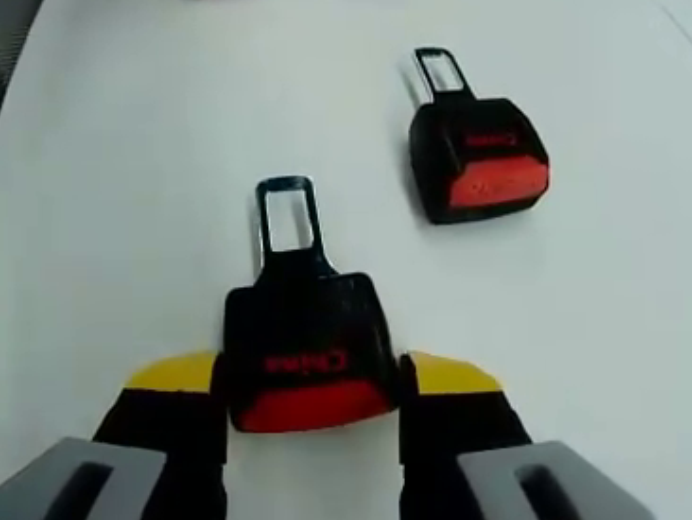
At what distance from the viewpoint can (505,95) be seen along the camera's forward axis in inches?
7.68

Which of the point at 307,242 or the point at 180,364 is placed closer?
the point at 180,364

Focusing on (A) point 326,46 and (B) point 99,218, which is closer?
(B) point 99,218

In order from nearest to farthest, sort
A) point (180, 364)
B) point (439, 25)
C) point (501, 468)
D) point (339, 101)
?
point (501, 468), point (180, 364), point (339, 101), point (439, 25)

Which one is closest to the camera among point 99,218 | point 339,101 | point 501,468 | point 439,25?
point 501,468

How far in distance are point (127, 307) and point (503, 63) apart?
234 millimetres

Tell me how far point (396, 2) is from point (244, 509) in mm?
276

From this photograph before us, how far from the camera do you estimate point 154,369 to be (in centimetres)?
9.6

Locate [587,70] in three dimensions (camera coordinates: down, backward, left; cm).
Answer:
(-11.9, -21.8, -17.2)

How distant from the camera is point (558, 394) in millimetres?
142

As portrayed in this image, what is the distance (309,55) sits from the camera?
18.9 centimetres

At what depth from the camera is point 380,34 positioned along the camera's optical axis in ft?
0.660

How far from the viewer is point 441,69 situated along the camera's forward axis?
7.26 inches

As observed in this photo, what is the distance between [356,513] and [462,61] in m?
0.223

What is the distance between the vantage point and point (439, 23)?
8.37 inches

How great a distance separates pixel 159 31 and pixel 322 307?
0.187m

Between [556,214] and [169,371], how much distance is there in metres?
0.171

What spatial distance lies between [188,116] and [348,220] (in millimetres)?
90

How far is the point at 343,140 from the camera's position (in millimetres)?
171

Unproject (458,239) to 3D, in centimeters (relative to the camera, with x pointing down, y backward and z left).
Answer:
(-0.7, -16.1, -4.6)

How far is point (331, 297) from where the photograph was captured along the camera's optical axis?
0.419 ft

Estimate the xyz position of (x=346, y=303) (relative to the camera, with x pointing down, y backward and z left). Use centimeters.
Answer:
(1.4, -12.6, 0.0)

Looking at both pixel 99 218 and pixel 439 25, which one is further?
pixel 439 25
